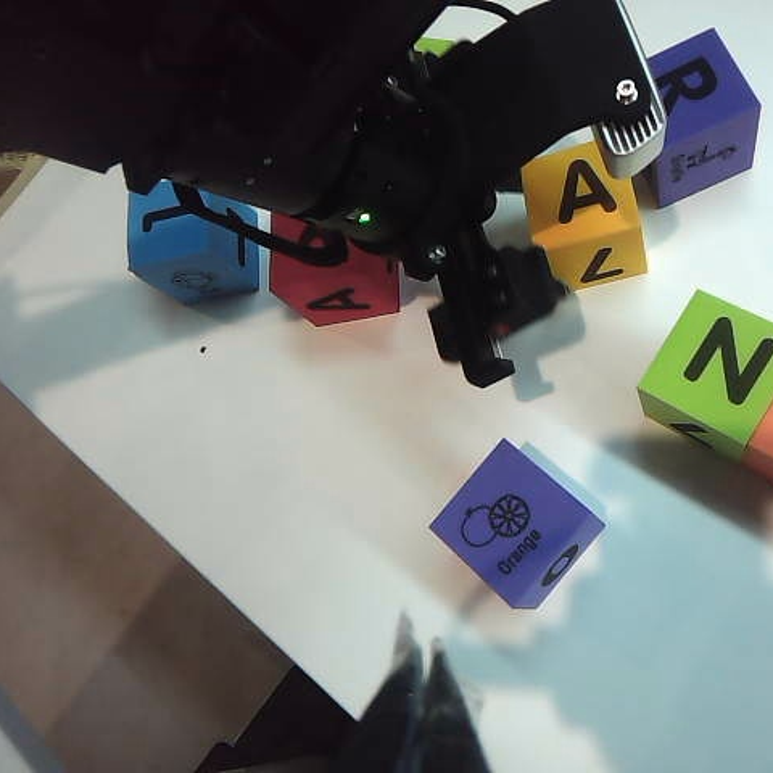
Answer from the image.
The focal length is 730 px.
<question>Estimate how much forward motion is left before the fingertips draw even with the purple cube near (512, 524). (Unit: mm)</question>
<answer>177</answer>
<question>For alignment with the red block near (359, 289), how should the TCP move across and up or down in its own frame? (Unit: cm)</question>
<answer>6.7 left, then 7.7 down</answer>
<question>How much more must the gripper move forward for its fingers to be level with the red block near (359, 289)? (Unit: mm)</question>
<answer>292</answer>
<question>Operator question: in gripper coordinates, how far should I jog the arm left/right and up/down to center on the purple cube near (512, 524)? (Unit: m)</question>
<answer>0.014 right, then 0.136 down</answer>
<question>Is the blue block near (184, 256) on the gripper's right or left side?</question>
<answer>left</answer>
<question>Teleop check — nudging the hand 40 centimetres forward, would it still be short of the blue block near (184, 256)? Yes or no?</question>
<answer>No.</answer>
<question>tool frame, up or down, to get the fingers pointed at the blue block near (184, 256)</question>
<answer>down</answer>
